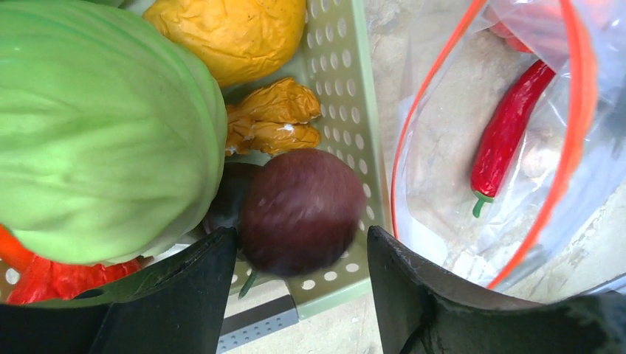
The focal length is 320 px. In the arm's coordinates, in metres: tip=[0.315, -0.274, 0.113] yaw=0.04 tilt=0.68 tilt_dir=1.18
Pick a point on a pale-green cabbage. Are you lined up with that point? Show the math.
Pale-green cabbage: pixel (114, 110)
Spot straight below the gripper: (301, 231)
Offset right in the image ≈ -0.064 m
Offset up in the image ≈ 0.056 m
Image right, in the arm's axes = (cos(yaw), sin(yaw)) = (cos(0.04), sin(0.04)) = (0.999, 0.040)
Image up, in the arm's axes = (-sin(yaw), cos(yaw)) = (-0.040, 0.999)
Move = offset right × image right + offset up × image up = -0.064 × (0.999, 0.040) + 0.056 × (-0.040, 0.999) = (-0.066, 0.053) m
Goal = tip + move = (0.315, -0.274) + (-0.066, 0.053) = (0.249, -0.221) m
Length of the move = √((-0.066)² + 0.053²) = 0.085 m
Lined up (within 0.02 m)? 0.085 ≥ 0.02, so no
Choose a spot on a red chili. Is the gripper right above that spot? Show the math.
Red chili: pixel (505, 129)
Spot straight below the gripper: (301, 231)
Offset right in the image ≈ 0.211 m
Offset up in the image ≈ 0.038 m
Image right, in the arm's axes = (cos(yaw), sin(yaw)) = (cos(0.04), sin(0.04)) = (0.999, 0.040)
Image up, in the arm's axes = (-sin(yaw), cos(yaw)) = (-0.040, 0.999)
Move = offset right × image right + offset up × image up = 0.211 × (0.999, 0.040) + 0.038 × (-0.040, 0.999) = (0.209, 0.046) m
Goal = tip + move = (0.315, -0.274) + (0.209, 0.046) = (0.524, -0.228) m
Length of the move = √(0.209² + 0.046²) = 0.214 m
Lined up (within 0.02 m)? 0.214 ≥ 0.02, so no
